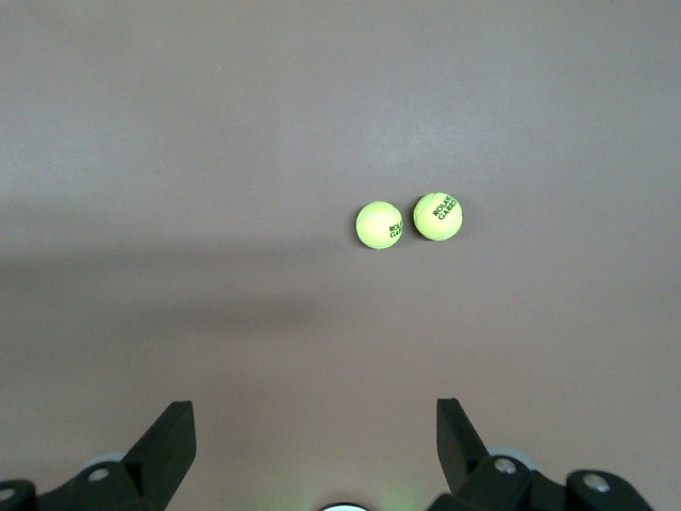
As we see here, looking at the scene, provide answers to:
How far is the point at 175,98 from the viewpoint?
60.2 cm

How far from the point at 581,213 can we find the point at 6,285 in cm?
91.1

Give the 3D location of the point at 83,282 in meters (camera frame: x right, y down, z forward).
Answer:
(-0.415, 0.041, 0.653)

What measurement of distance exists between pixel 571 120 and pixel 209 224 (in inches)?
22.18

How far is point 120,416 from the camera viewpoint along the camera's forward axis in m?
0.70

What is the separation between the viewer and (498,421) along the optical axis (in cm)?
68.7

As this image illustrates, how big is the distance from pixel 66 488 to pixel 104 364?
67.6 cm

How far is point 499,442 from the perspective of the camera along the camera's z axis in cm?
69.4

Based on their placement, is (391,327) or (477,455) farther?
(391,327)

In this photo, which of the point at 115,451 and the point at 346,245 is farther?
the point at 115,451

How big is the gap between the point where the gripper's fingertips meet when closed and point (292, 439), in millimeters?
595

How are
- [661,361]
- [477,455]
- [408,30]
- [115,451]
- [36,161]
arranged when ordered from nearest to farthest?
[477,455] → [408,30] → [36,161] → [661,361] → [115,451]

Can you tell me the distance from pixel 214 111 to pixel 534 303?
574mm

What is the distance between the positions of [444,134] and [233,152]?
314 mm

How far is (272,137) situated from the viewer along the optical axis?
2.004 ft

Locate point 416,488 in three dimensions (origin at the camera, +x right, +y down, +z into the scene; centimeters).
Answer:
(12.8, 40.2, 71.1)

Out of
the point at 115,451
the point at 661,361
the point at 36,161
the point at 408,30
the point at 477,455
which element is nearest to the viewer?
the point at 477,455

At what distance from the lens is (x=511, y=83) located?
59.1cm

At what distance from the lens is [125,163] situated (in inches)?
24.39

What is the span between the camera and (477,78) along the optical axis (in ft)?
1.94

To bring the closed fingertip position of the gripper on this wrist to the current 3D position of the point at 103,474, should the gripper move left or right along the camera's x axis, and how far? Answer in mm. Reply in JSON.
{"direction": "left", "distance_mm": 50}

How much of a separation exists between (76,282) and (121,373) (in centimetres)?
16.6

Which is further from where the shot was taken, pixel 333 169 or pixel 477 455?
pixel 333 169

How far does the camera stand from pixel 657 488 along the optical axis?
2.307 ft

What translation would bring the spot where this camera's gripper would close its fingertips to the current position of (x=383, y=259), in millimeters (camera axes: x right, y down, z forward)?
(74, -57, 478)

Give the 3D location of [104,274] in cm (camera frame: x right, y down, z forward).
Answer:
(-37.8, 2.7, 65.0)

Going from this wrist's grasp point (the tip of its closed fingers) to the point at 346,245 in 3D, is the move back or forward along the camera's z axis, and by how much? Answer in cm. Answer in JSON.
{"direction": "forward", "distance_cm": 47.5}
